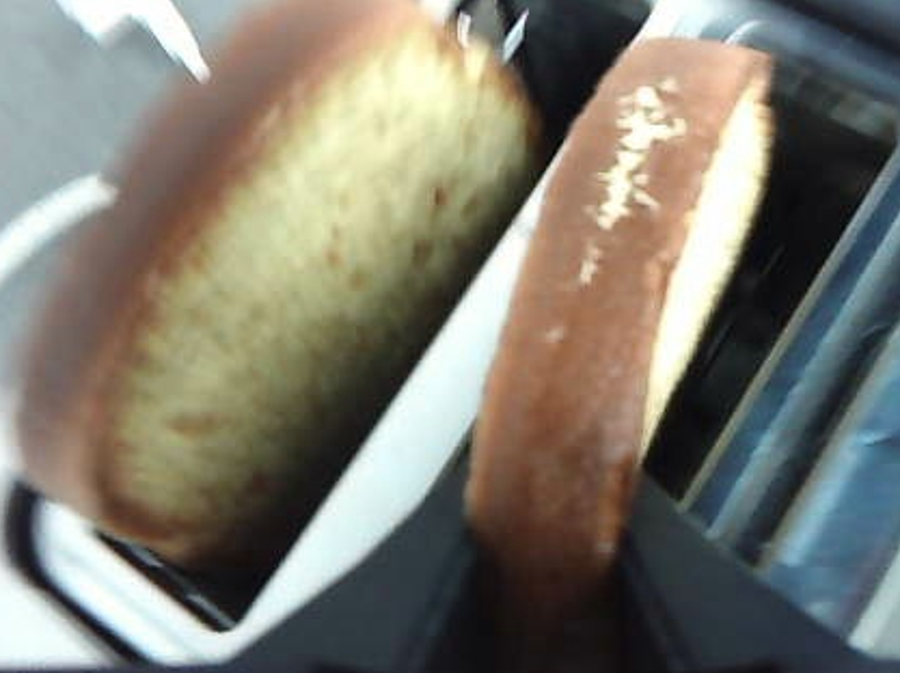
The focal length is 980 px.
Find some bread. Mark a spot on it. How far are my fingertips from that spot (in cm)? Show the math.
Where the fingertips would meet: pixel (544, 473), depth ≈ 13.3 cm
Bread: pixel (316, 197), depth ≈ 15.4 cm
Forward = object depth − fingertip depth = 15.4 − 13.3 = 2.1 cm
Right of the fingertips ≈ -3.6 cm
Down from the fingertips ≈ -3.9 cm
Distance = √(forward² + right² + down²) = √(2.1² + (-3.6)² + (-3.9)²) = 5.7 cm
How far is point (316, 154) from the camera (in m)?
0.15
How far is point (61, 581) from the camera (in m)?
0.18
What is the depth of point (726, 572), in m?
0.09
